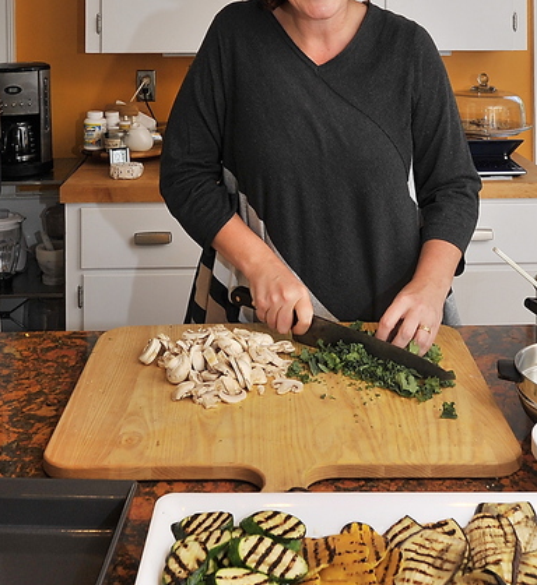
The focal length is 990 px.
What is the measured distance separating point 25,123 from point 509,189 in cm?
157

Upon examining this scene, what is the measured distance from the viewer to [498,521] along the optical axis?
3.41ft

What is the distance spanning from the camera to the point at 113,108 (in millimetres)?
3592

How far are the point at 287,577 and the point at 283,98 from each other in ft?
3.94

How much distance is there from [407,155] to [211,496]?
3.51 feet

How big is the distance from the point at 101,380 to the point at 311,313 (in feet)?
1.16

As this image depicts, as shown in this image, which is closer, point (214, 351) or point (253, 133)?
point (214, 351)

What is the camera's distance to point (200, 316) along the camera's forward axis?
2129 millimetres

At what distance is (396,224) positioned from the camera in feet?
6.55

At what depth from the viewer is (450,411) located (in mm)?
1405

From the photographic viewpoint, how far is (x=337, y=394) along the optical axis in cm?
149

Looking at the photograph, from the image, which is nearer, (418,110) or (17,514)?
(17,514)

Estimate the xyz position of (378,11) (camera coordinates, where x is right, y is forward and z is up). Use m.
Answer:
(0.22, 2.00, 0.57)

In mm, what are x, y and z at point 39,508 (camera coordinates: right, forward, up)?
(-259, 1144, -246)

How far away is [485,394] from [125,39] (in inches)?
87.5

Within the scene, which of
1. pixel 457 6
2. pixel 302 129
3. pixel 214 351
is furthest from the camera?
pixel 457 6

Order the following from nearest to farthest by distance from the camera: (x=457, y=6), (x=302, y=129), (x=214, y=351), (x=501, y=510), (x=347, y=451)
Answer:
(x=501, y=510) → (x=347, y=451) → (x=214, y=351) → (x=302, y=129) → (x=457, y=6)

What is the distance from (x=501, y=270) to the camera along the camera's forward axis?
10.4ft

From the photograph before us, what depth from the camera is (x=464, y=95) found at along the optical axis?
11.0ft

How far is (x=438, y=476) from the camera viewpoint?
1288 mm

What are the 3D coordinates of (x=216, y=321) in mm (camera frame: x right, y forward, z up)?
(-109, 2084, -61)

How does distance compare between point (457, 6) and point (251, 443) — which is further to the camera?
point (457, 6)

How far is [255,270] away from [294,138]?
33 cm
